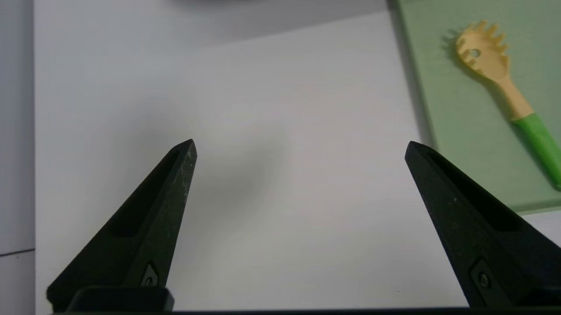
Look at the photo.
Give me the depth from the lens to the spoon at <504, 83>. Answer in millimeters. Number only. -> 258
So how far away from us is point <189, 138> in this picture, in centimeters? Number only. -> 30.2
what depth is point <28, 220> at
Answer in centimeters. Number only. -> 31.3
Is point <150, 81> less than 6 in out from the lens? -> no
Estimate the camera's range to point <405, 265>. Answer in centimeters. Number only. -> 25.6
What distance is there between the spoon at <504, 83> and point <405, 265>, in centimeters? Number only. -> 19.1
